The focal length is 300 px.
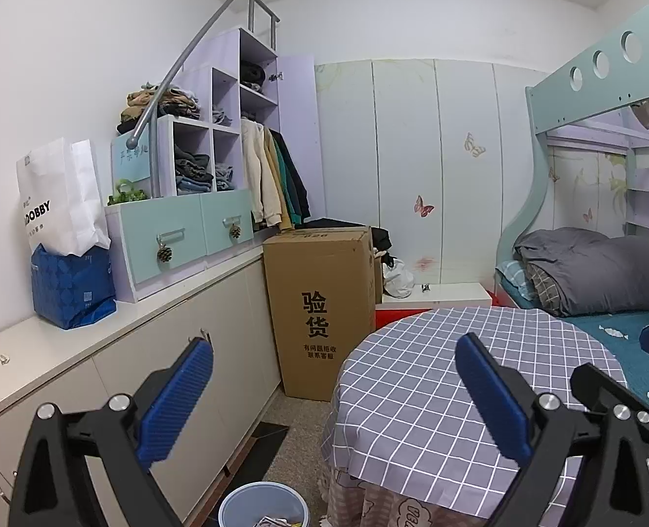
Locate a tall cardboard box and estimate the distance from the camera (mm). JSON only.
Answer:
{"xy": [323, 308], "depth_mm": 1288}

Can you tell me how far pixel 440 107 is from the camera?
1.563 metres

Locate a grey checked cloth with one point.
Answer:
(453,381)

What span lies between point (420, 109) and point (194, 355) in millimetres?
1895

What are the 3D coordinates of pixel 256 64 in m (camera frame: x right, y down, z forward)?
(-0.445, -1.260, 1.572)

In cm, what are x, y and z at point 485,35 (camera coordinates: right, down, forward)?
(105.1, -149.1, 133.6)

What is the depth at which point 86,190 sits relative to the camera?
0.603 m

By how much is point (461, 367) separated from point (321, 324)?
1231 mm

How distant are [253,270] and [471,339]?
47.72 inches

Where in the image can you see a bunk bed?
(603,330)

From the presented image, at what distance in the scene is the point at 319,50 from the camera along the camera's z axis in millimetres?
1642

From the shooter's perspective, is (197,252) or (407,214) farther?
(407,214)

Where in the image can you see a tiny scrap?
(3, 358)

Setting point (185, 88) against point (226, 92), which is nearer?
point (185, 88)

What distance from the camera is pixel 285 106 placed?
1704mm

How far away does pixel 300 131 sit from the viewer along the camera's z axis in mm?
1734

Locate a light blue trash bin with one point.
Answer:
[263, 516]

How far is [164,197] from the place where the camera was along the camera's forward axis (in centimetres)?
91.8

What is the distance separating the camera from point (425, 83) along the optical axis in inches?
60.77

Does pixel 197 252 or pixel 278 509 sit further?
pixel 197 252

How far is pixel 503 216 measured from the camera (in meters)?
1.629

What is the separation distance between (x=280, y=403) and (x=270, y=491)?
2.433 feet

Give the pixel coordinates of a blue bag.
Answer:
(71, 286)
